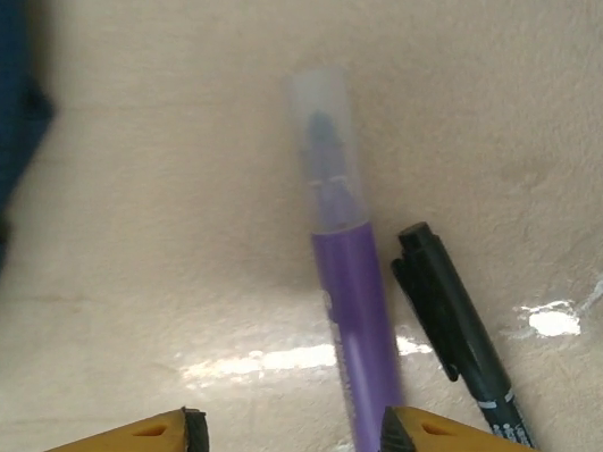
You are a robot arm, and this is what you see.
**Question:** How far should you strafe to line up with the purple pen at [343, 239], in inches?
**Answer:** 0.4 right

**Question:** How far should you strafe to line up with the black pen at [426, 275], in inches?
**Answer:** 1.2 right

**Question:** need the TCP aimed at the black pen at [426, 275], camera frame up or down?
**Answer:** up

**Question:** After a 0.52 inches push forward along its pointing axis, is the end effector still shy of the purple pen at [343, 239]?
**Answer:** Yes.

